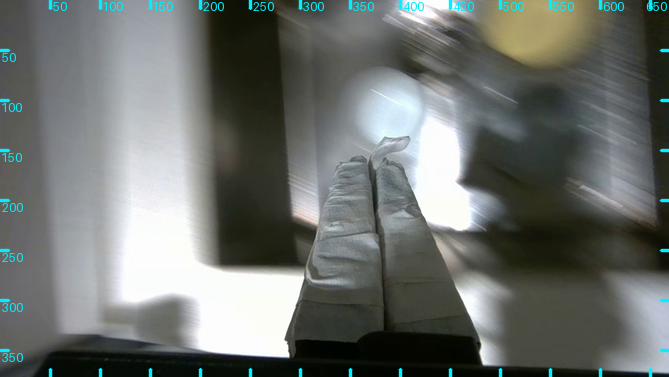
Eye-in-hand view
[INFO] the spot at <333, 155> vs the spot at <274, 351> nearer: The spot at <274, 351>
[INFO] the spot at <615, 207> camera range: 43.1 centimetres
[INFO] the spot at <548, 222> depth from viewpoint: 45.0 centimetres
